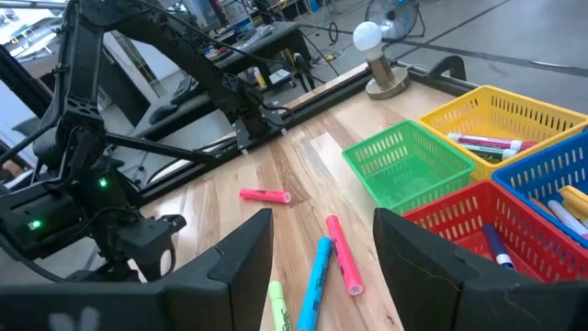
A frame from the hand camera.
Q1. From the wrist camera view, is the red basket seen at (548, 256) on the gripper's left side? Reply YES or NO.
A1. NO

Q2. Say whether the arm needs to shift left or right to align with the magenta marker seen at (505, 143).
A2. right

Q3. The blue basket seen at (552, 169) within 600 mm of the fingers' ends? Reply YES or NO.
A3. YES

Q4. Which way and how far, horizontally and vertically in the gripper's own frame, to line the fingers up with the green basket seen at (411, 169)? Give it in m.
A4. 0.160 m to the right / 0.103 m down

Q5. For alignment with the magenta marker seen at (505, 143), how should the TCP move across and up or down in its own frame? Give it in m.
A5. 0.254 m to the right / 0.048 m down

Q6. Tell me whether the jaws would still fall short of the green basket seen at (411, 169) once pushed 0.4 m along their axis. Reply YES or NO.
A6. NO

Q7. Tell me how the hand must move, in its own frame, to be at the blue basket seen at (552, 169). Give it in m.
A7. 0.249 m to the right / 0.052 m down / 0.183 m forward

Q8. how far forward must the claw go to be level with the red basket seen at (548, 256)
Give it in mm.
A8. ~108 mm

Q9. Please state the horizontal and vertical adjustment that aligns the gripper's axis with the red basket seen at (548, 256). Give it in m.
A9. 0.200 m to the right / 0.101 m down

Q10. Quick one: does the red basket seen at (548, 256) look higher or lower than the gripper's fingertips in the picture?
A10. lower

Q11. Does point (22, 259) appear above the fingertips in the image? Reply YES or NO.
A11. NO

